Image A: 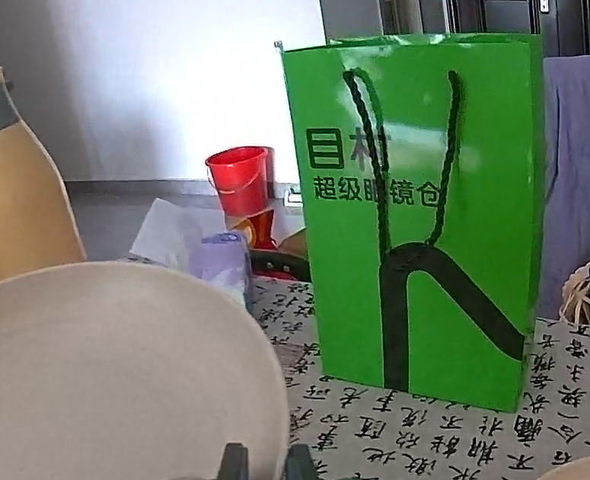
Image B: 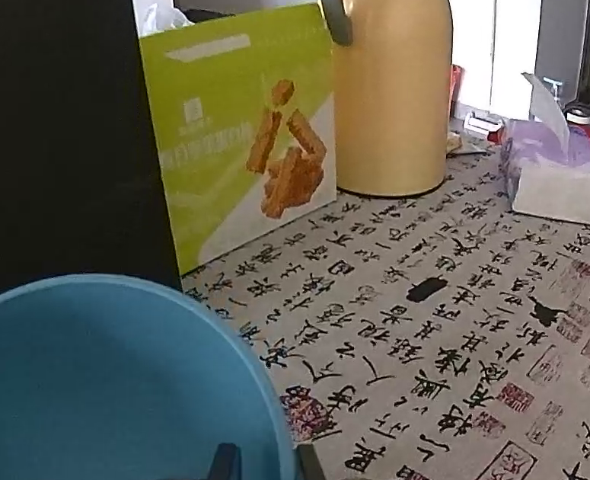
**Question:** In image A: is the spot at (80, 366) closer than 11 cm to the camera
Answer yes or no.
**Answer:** No

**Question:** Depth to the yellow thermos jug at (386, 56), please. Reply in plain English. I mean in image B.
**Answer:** About 51.7 cm from the camera.

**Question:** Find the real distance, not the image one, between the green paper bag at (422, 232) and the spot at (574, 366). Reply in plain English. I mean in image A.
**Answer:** I'd say 20.6 cm.

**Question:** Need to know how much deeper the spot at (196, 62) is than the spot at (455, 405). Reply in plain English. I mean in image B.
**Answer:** Looks like 6.6 cm.

